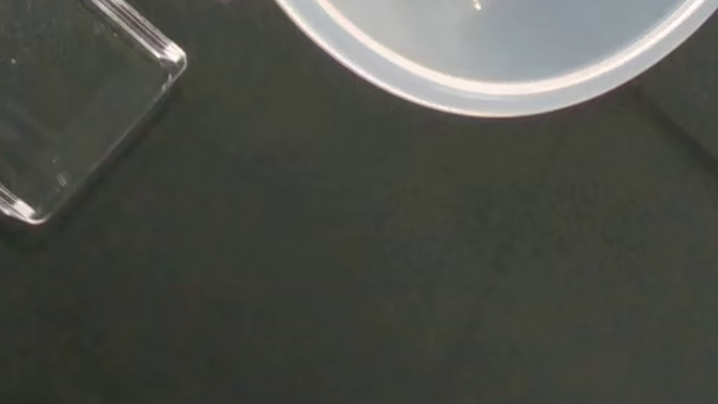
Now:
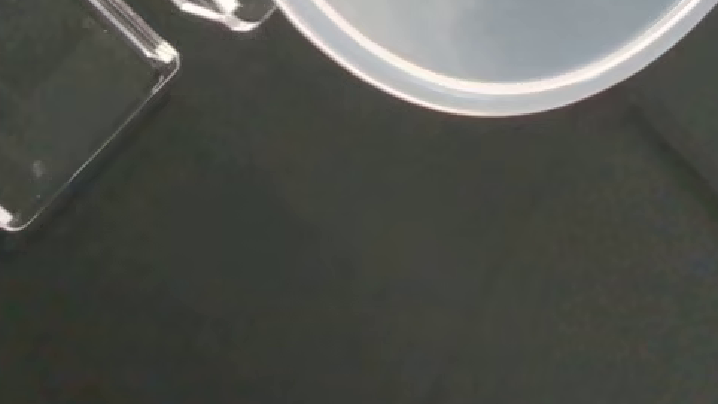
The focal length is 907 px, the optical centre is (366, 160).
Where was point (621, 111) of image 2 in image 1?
[625, 93]
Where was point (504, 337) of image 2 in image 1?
[514, 316]
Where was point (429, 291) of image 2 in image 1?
[438, 272]
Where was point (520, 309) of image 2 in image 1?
[530, 288]
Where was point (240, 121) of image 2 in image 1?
[247, 115]
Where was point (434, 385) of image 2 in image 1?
[446, 362]
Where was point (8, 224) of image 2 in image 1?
[30, 217]
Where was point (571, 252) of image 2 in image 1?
[579, 232]
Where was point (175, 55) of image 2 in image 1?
[182, 55]
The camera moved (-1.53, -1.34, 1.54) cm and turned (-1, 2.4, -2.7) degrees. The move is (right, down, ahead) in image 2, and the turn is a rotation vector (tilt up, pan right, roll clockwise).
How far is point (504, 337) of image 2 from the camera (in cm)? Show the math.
Same point in image 1: (514, 316)
Lens distortion: small
Corrected for the turn = (514, 316) rotated by (1, -2.4, 2.7) degrees = (468, 305)
Disparity in x = 468 - 504 = -36 px
Pixels from centre = 468 - 366 = 102 px
Depth = (focal length * move right - pixels from centre * move ahead) / disparity = (907 * (-1.53) - 102 * 1.54) / (-36) = (-1387.71 - 157.08) / (-36) = -1544.79 / (-36) = 42.9 cm
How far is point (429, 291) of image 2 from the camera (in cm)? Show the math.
Same point in image 1: (438, 272)
Lens distortion: small
Corrected for the turn = (438, 272) rotated by (1, -2.4, 2.7) degrees = (395, 258)
Disparity in x = 395 - 429 = -34 px
Pixels from centre = 395 - 366 = 29 px
Depth = (focal length * move right - pixels from centre * move ahead) / disparity = (907 * (-1.53) - 29 * 1.54) / (-34) = (-1387.71 - 44.66) / (-34) = -1432.37 / (-34) = 42.1 cm
